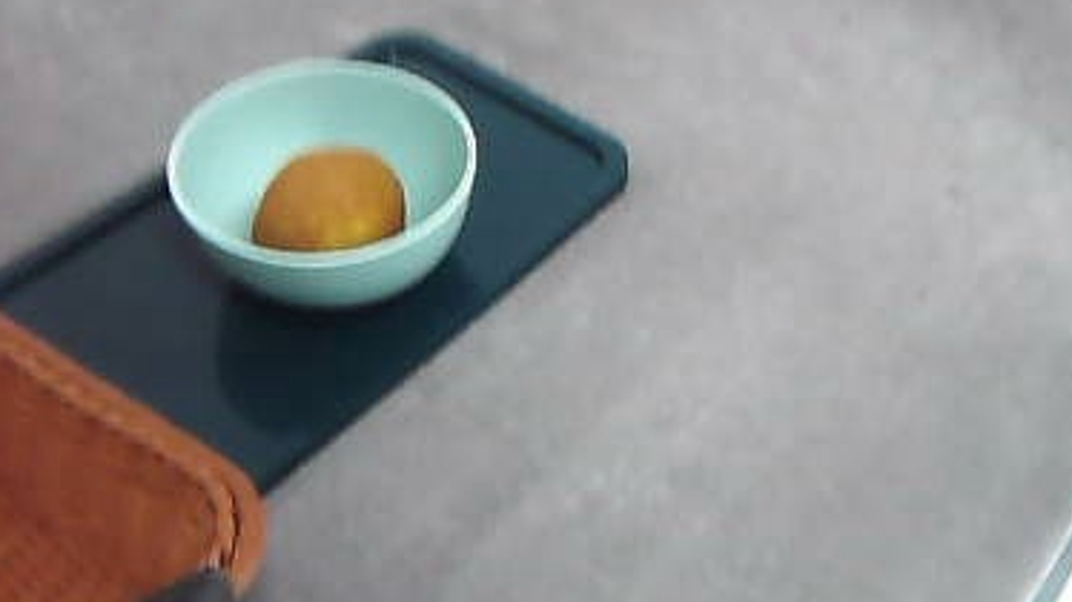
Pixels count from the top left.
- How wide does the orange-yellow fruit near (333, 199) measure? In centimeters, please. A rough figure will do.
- About 6 cm.
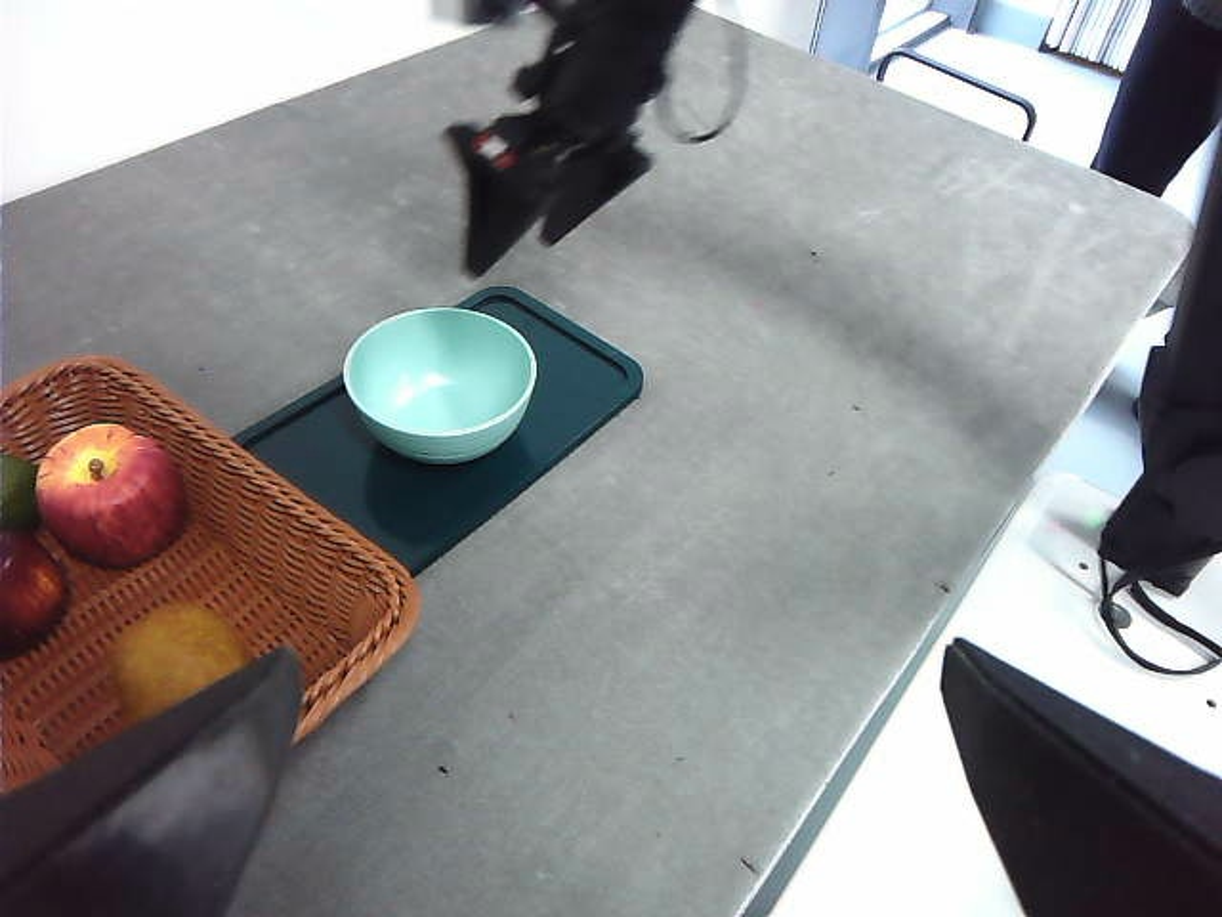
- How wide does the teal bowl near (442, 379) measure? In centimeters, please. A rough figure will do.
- About 12 cm.
